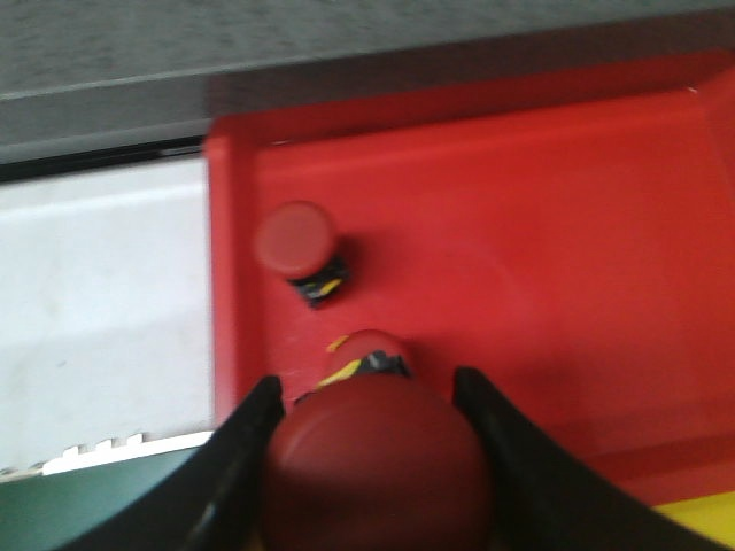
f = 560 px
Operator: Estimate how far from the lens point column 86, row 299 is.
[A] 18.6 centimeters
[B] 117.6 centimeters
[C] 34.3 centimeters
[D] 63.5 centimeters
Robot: [C]
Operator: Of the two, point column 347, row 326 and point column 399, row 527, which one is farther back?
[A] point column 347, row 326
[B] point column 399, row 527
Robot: [A]
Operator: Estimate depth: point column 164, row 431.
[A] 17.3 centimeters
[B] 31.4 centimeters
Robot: [B]
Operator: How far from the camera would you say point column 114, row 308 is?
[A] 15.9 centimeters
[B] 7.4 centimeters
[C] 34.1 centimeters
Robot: [C]
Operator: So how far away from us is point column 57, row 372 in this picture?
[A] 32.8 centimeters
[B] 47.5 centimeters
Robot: [A]
